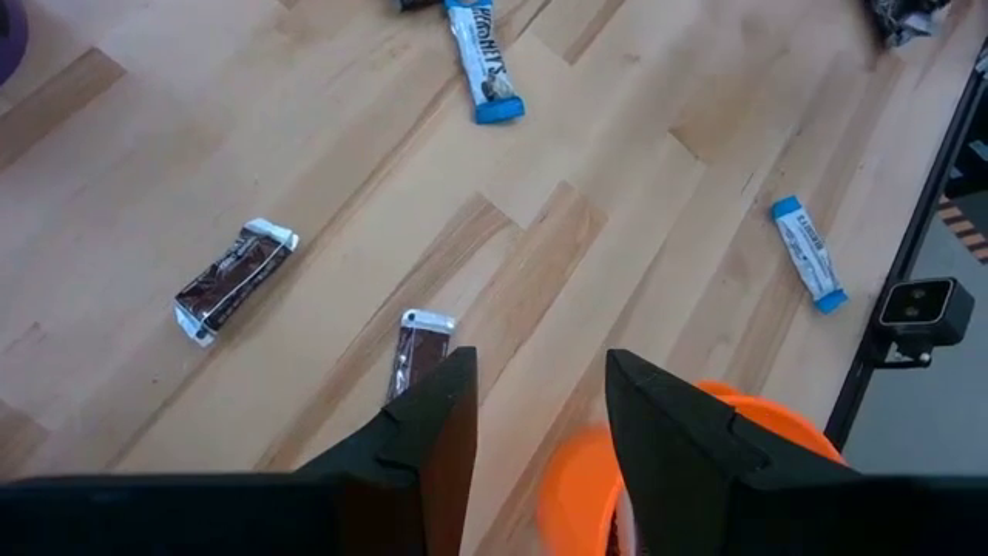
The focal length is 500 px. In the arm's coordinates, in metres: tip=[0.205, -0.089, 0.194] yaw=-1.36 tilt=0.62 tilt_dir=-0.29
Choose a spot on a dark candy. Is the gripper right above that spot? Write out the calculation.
Dark candy: pixel (419, 352)
Going straight down, the gripper lands at: (407, 374)
Gap right in the image ≈ 0.005 m
Gap up in the image ≈ 0.012 m
Image right, in the arm's axes = (cos(yaw), sin(yaw)) = (cos(-1.36), sin(-1.36)) = (0.209, -0.978)
Image up, in the arm's axes = (-sin(yaw), cos(yaw)) = (0.978, 0.209)
Move = gap right * image right + gap up * image up = 0.005 * (0.209, -0.978) + 0.012 * (0.978, 0.209) = (0.013, -0.002) m
Target = tip + move = (0.205, -0.089) + (0.013, -0.002) = (0.218, -0.091) m
Length of the move = sqrt(0.013^2 + (-0.002)^2) = 0.013 m
Lined up (within 0.02 m)? 0.013 < 0.02, so yes
